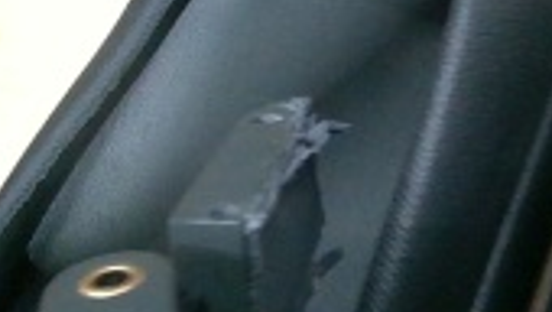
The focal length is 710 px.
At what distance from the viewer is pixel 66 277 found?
0.245ft

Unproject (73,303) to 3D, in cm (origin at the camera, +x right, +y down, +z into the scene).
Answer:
(-1.8, 1.3, 7.0)

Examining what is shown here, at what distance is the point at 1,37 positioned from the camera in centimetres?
23.3

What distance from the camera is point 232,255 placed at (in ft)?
0.238

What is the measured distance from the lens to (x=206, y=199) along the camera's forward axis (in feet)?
0.253

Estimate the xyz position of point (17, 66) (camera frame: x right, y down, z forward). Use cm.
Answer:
(-7.3, -2.6, 22.3)

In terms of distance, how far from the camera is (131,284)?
7.3 cm

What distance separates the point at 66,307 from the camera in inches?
2.76

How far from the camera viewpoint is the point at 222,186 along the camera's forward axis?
8.0 centimetres

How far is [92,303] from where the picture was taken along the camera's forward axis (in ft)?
0.229

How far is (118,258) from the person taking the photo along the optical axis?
0.077 m
